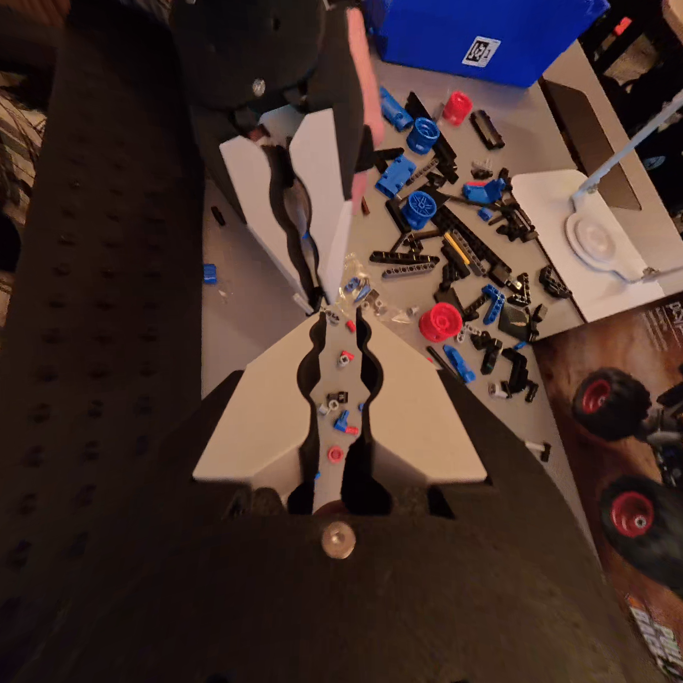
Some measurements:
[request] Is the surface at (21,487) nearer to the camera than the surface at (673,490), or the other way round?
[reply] the surface at (21,487)
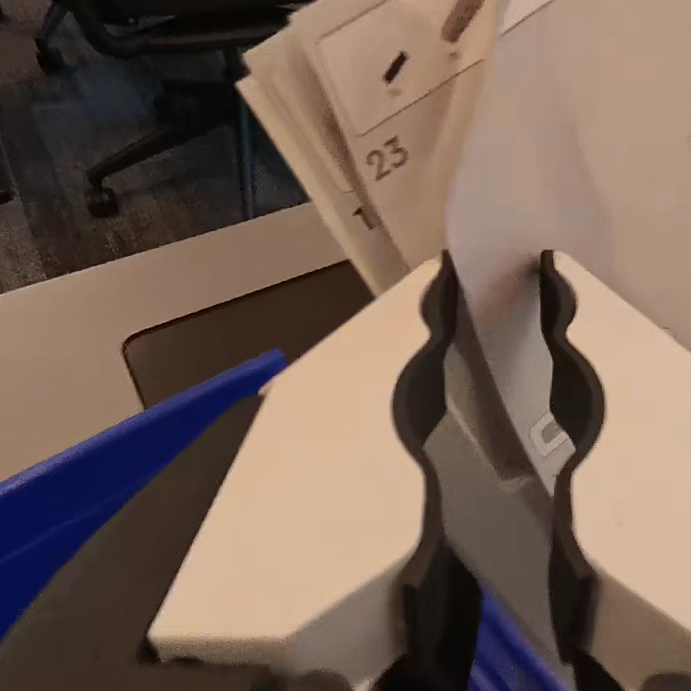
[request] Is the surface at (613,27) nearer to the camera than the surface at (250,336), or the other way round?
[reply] the surface at (613,27)
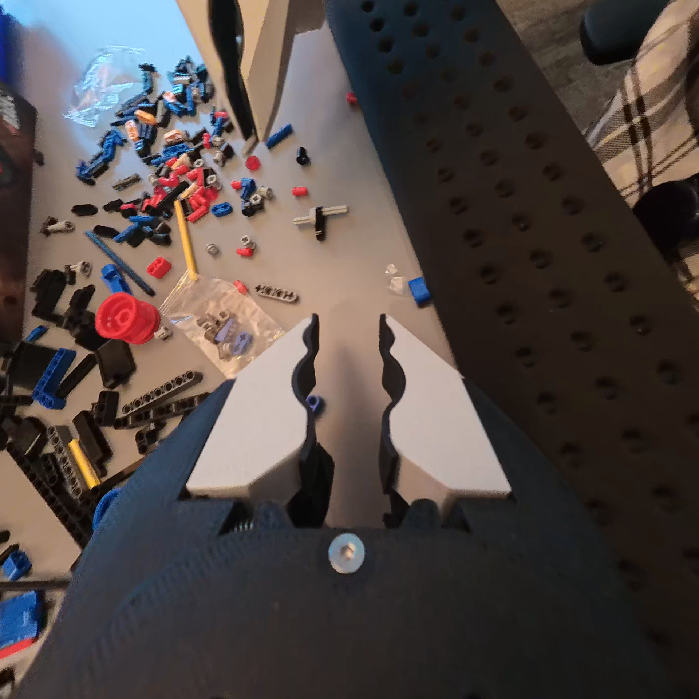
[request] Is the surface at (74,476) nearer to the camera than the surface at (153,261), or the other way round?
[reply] the surface at (74,476)
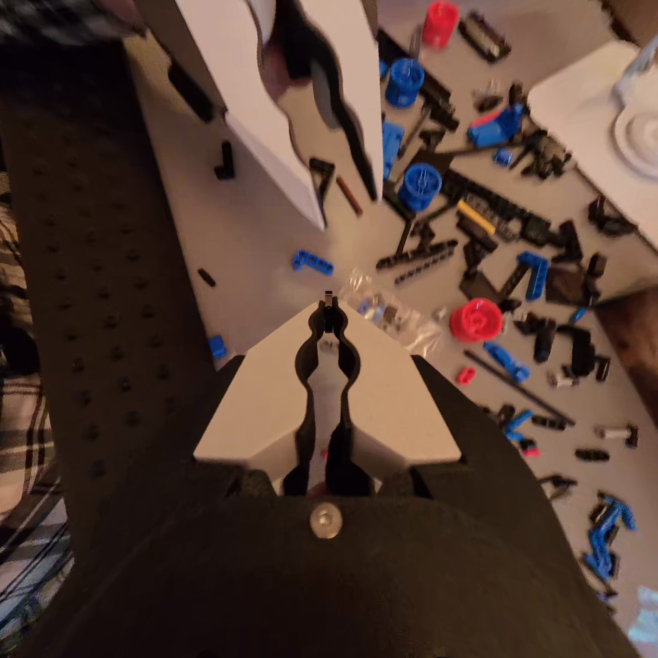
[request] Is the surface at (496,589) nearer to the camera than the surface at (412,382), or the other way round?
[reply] the surface at (496,589)
